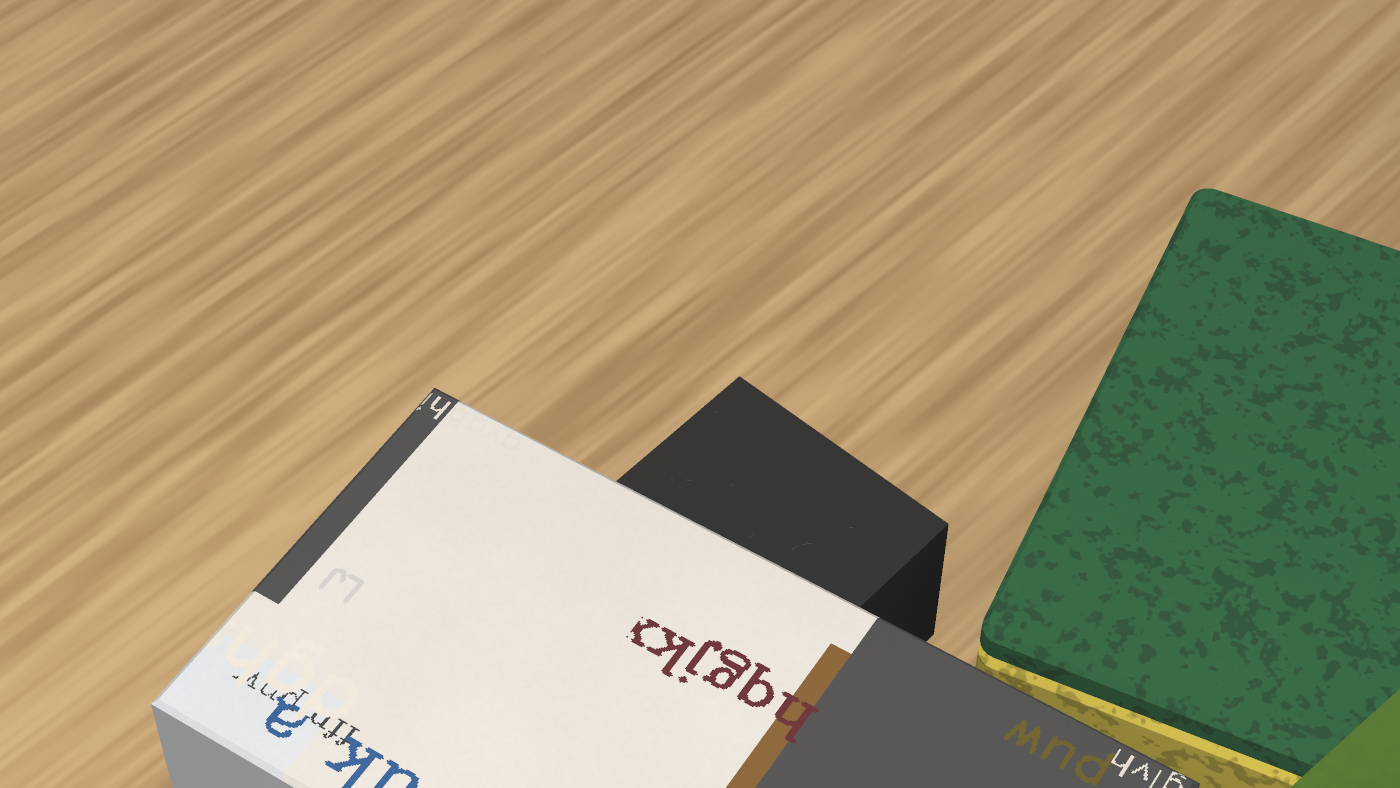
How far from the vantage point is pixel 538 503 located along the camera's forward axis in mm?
406

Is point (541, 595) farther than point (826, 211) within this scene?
No

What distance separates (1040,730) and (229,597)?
0.534 feet

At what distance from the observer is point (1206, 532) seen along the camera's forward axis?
1.477 feet

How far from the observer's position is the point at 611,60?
0.568 m

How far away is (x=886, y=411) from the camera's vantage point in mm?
512

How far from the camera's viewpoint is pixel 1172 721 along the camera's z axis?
432 mm

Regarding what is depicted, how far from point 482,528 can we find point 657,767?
0.047 metres

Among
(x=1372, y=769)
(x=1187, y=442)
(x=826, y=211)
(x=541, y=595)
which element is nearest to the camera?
(x=1372, y=769)

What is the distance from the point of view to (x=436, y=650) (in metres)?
0.390

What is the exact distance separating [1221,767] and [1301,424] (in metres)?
0.063

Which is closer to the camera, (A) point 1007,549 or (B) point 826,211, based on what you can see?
(A) point 1007,549

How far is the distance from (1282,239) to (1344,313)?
0.062ft

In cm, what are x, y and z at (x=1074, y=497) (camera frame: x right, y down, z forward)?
(6.0, 1.7, 45.4)

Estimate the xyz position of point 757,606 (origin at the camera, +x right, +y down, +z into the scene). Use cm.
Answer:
(0.8, 3.0, 39.6)

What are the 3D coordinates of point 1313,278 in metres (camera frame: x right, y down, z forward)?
(0.105, -0.020, 0.484)

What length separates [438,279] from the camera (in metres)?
0.531

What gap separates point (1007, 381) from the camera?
517mm

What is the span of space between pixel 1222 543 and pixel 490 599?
0.124m

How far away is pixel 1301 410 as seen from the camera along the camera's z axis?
1.529 feet

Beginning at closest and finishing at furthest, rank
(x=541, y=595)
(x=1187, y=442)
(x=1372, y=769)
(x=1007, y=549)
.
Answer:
(x=1372, y=769) < (x=541, y=595) < (x=1187, y=442) < (x=1007, y=549)

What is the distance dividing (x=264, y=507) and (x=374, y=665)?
4.50 inches

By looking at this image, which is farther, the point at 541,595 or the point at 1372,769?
the point at 541,595
